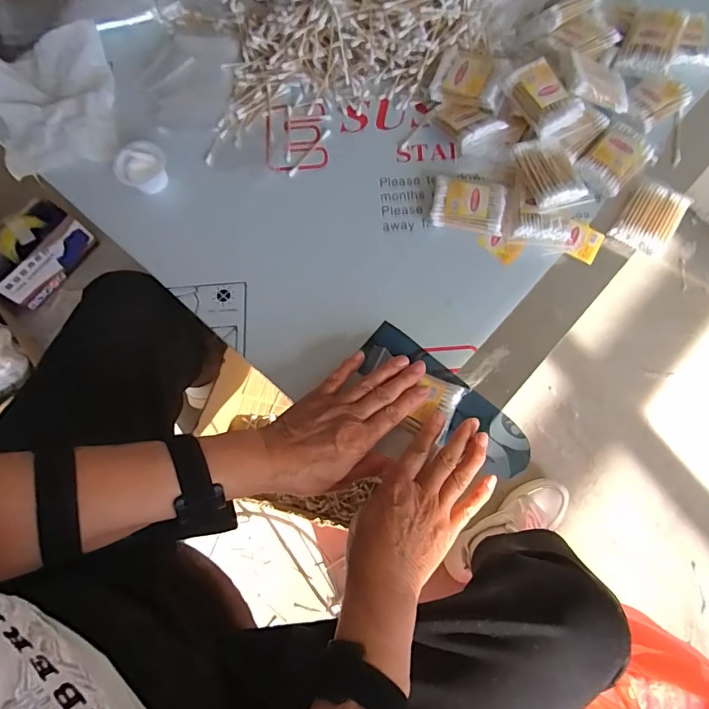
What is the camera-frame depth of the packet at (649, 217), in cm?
48.8
